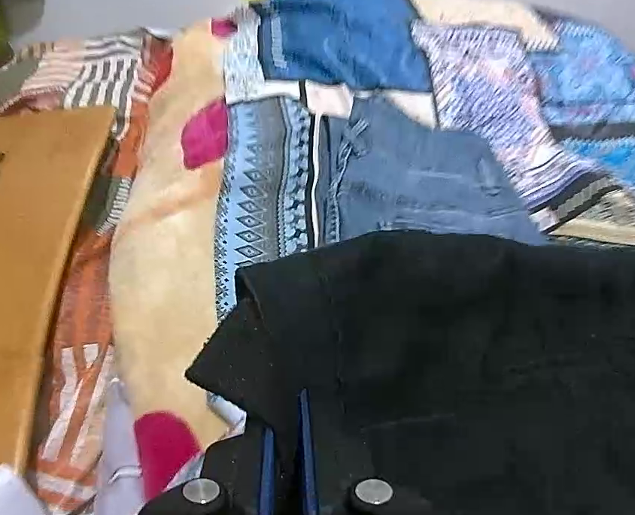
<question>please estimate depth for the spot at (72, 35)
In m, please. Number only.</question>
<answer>1.201</answer>
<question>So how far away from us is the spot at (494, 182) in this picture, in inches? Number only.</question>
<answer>17.2</answer>
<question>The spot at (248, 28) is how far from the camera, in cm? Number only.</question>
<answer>58.2</answer>
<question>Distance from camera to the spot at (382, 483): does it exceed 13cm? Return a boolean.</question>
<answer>False</answer>
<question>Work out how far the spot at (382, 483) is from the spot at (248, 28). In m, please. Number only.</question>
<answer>0.630</answer>
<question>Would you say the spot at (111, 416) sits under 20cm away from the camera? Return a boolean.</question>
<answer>False</answer>
